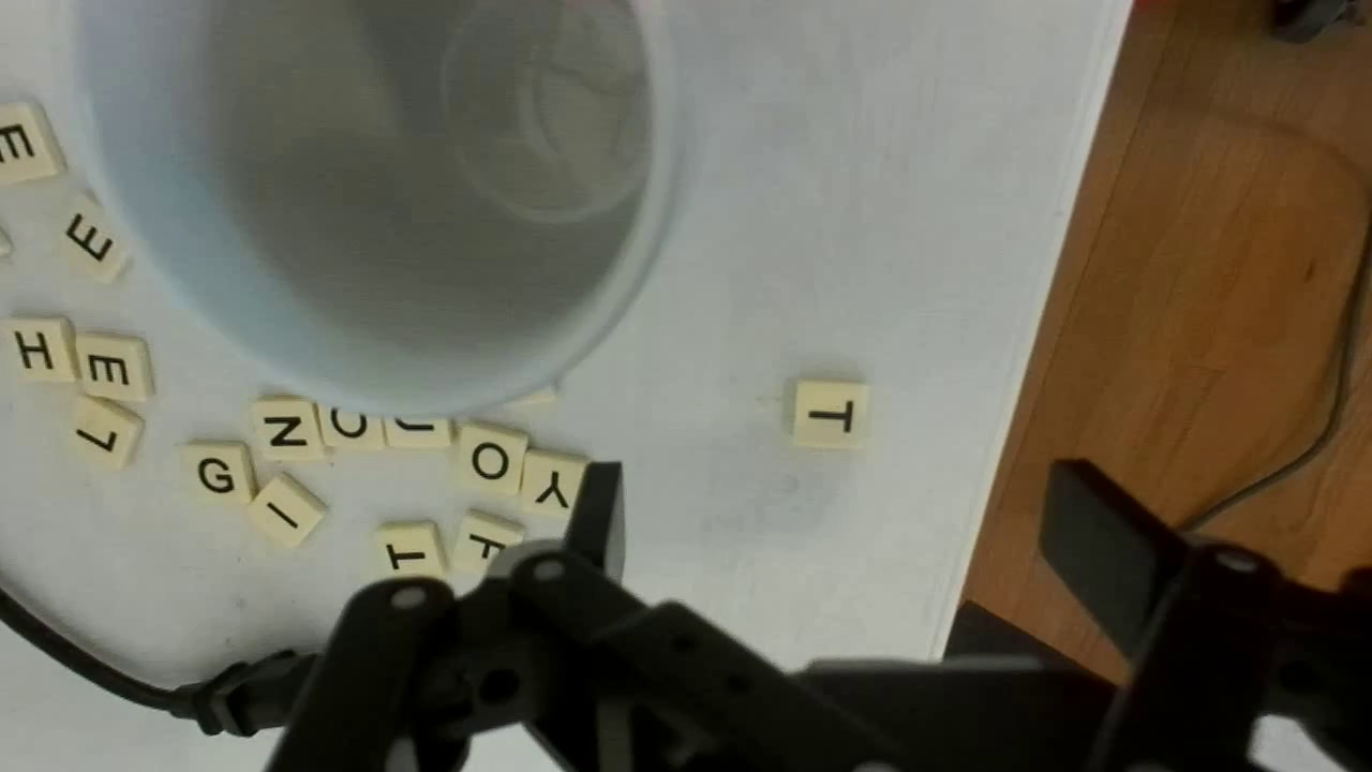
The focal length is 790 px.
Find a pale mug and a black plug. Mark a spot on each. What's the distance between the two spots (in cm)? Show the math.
Pale mug: at (375, 214), depth ≈ 15.9 cm
Black plug: at (241, 695), depth ≈ 24.2 cm
Difference across the image ≈ 14.9 cm
Depth difference = 24.2 - 15.9 = 8.3 cm
Total distance = √(difference across the image² + depth difference²) = √(14.9² + 8.3²) = 17.1 cm
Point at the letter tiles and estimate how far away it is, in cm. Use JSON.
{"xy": [288, 431], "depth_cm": 23.1}
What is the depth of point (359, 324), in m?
0.126
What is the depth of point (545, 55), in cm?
18.4
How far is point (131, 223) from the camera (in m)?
0.109
